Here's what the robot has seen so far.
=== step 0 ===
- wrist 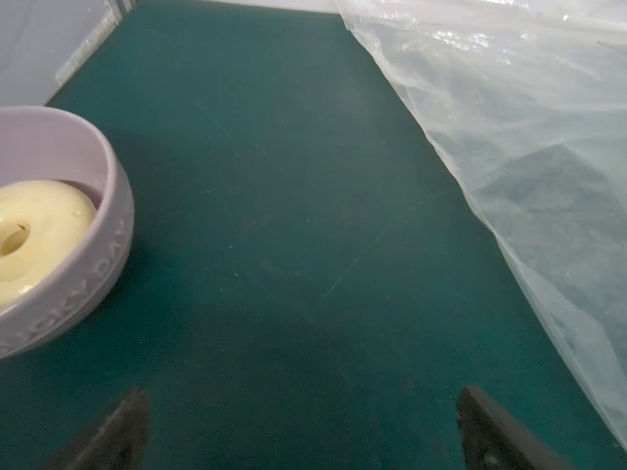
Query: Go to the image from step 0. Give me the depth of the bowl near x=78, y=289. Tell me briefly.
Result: 4.9 inches, roughly.
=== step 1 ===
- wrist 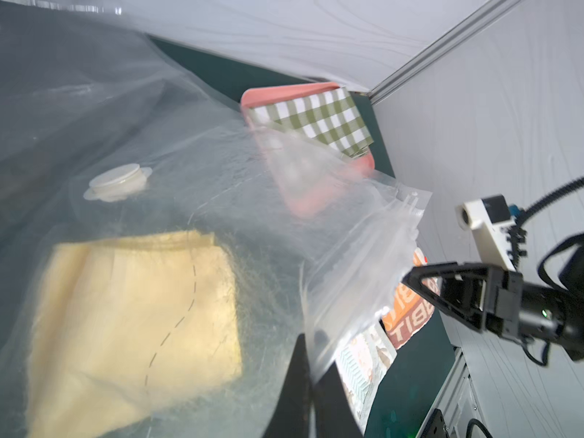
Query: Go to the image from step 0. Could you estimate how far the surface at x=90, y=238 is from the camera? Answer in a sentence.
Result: It's 5.0 inches away.
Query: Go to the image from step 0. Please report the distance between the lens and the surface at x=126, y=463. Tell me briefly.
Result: Roughly 3.3 inches from the viewpoint.
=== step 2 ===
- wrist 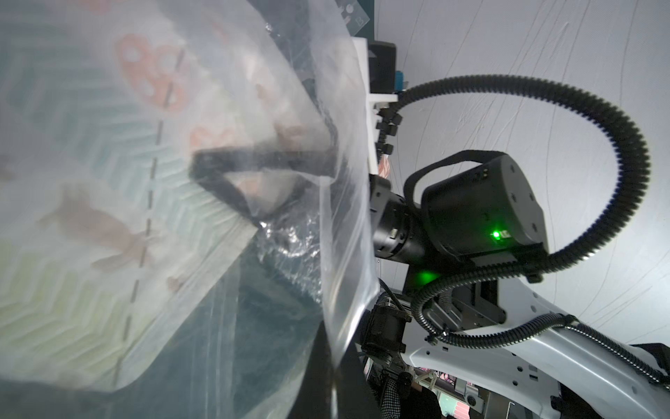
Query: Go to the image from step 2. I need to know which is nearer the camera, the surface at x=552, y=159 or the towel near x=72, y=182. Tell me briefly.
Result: Looks like the towel near x=72, y=182.
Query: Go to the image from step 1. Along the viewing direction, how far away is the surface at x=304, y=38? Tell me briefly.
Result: Approximately 17.5 inches.
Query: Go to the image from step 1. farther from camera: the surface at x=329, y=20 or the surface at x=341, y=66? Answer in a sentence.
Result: The surface at x=341, y=66 lies farther out.
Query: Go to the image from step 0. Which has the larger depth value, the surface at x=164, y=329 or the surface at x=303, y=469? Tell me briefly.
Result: Farther: the surface at x=164, y=329
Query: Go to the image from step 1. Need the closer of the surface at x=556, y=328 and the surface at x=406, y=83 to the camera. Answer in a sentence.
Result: The surface at x=556, y=328 is closest.
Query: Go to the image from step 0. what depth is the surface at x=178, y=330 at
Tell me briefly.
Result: Depth: 6.4 inches.
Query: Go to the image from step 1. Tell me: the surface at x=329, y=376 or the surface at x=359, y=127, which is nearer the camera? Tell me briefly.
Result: The surface at x=329, y=376, it seems.
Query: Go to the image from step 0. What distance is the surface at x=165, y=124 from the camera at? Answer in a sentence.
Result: I'd estimate 9.6 inches.
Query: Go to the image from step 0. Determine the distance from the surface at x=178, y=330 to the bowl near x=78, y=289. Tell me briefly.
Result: Around 2.0 inches, point to point.
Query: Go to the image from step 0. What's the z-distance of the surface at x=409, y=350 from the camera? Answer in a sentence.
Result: I'd estimate 6.3 inches.
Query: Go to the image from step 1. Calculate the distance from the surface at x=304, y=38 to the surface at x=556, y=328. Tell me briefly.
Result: 20.4 inches
